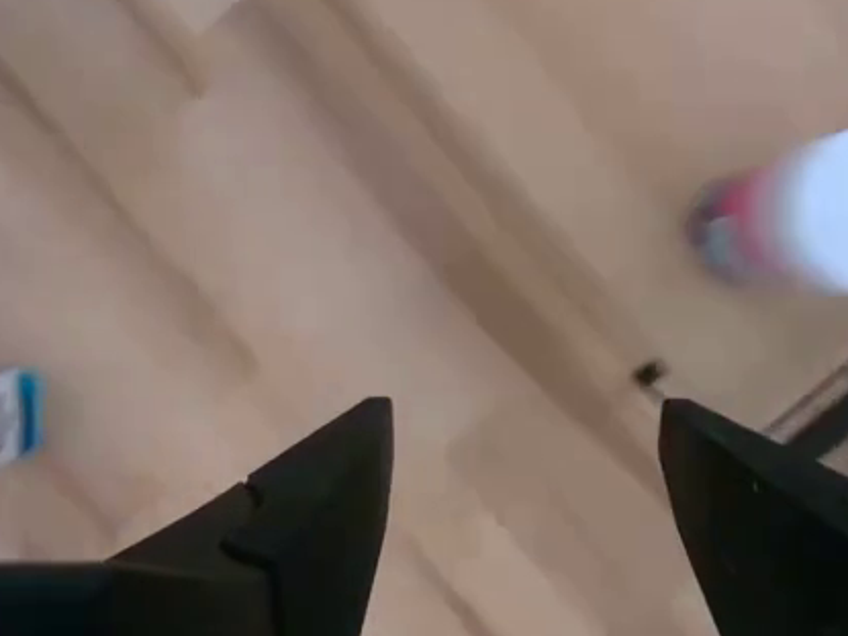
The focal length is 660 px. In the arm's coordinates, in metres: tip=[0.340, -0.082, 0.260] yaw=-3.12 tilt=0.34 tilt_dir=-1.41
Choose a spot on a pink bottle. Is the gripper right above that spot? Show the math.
Pink bottle: at (836, 213)
Where the gripper would land: (514, 332)
Offset right in the picture ≈ 0.070 m
Offset up in the picture ≈ 0.040 m
Picture right, in the arm's axes = (cos(yaw), sin(yaw)) = (cos(-3.12), sin(-3.12)) = (-1.000, -0.022)
Picture up, in the arm's axes = (-sin(yaw), cos(yaw)) = (0.022, -1.000)
Move = offset right × picture right + offset up × picture up = 0.070 × (-1.000, -0.022) + 0.040 × (0.022, -1.000) = (-0.069, -0.042) m
New position = tip + move = (0.340, -0.082) + (-0.069, -0.042) = (0.271, -0.124) m
Distance to move = √((-0.069)² + (-0.042)²) = 0.081 m
Lined up (within 0.02 m)? 0.081 ≥ 0.02, so no
